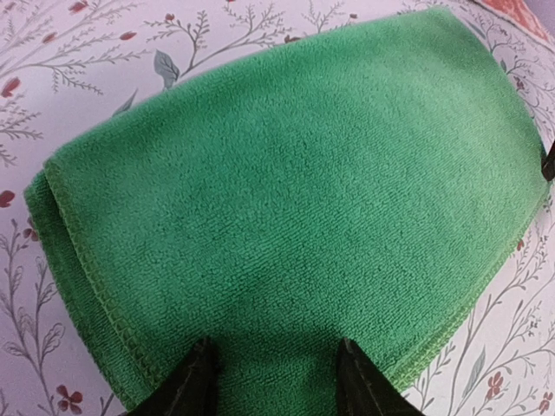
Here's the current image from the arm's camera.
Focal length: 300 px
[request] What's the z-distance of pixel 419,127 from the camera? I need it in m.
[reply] 0.126
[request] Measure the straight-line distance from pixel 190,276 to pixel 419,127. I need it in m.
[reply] 0.118
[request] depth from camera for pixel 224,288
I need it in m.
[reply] 0.093
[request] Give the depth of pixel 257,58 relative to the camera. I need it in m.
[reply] 0.122
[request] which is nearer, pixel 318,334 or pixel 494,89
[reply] pixel 318,334
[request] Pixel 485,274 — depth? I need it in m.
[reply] 0.109
